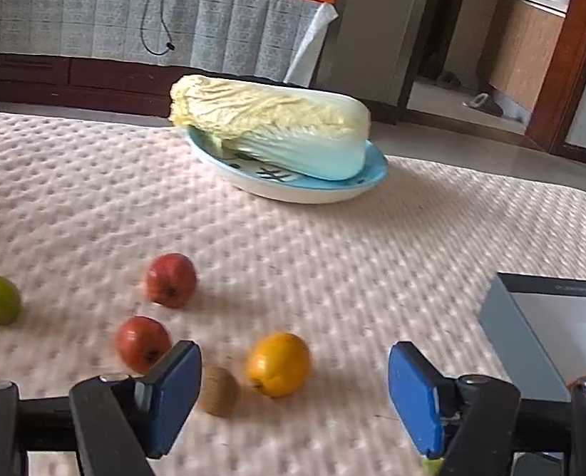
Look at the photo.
(1) quick q: point [243, 453] under 11 centimetres from the cam? Write 1 for yes and 0 for no.
Solution: 0
(2) Find the depth of point [28, 303]. Report lengths in centimeters. Number only.
Solution: 30.0
(3) Tell me how far into the scene point [1, 288] sits, measured from the camera. Report lengths in centimeters. Number only.
Solution: 27.2
(4) Is the distance from the camera to point [112, 397] greater than the distance to point [20, 91]? Write 1 for yes and 0 for no.
Solution: 0
(5) Estimate how far from the lens point [526, 38] is. Report lengths in centimeters. Number only.
Solution: 299.4
(6) Point [301, 279] is how far from the camera in centimeters? Number only.
Solution: 38.7
